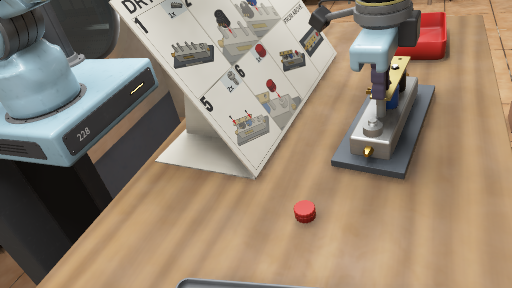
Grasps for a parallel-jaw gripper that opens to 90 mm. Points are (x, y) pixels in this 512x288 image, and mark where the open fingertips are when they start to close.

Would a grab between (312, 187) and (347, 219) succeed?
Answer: No

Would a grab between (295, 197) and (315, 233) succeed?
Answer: Yes

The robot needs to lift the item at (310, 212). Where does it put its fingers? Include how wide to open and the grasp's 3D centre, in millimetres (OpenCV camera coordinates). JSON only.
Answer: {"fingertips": [[286, 217], [324, 211]], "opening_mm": 47, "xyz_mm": [62, 89, 481]}

